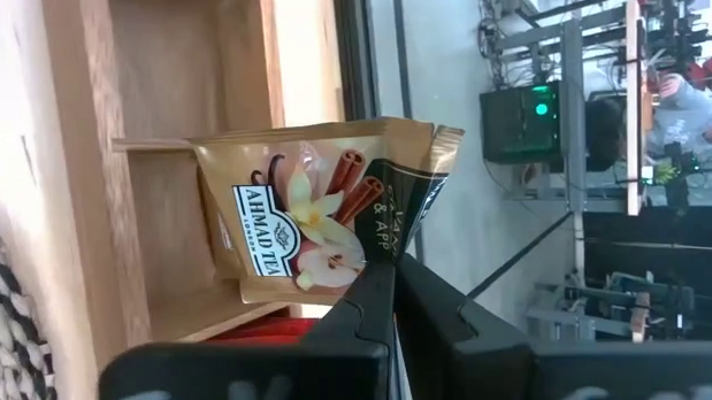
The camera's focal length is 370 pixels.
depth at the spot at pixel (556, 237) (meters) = 3.79
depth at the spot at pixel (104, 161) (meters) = 0.12
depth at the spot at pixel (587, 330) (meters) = 2.92
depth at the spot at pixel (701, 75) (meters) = 2.37
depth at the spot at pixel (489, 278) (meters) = 2.60
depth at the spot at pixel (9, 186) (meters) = 0.14
